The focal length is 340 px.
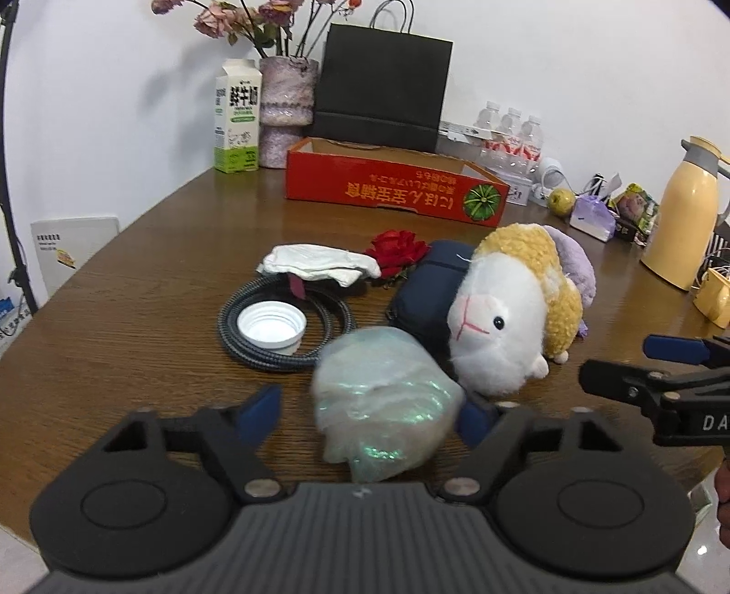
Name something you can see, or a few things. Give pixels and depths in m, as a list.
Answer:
- black paper bag [383,109]: 0.604 m
- plush sheep [511,315]: 0.158 m
- white wall [570,68]: 0.625 m
- dark blue pouch [433,292]: 0.233 m
- white cloth [319,267]: 0.210 m
- milk carton [237,124]: 0.551 m

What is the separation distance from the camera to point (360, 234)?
384 mm

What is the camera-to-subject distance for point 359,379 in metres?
0.119

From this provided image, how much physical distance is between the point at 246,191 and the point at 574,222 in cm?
66.3

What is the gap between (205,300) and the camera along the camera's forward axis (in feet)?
0.780

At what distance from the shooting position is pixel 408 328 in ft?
0.711

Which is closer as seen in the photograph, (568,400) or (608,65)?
(568,400)

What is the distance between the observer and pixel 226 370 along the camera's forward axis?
0.600ft

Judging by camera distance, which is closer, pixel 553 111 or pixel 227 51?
pixel 227 51

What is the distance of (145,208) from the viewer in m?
0.765

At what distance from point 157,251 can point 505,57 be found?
0.857m

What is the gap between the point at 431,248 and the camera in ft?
0.950

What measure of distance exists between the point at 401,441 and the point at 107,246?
364 mm

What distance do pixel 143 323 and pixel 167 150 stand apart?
2.362 ft

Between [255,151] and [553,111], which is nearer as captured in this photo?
[255,151]

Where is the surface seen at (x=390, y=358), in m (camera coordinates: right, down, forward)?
(0.010, 0.020, 0.128)

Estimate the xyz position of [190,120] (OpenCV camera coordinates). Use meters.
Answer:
(-0.421, -0.448, 0.662)

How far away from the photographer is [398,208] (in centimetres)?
47.6
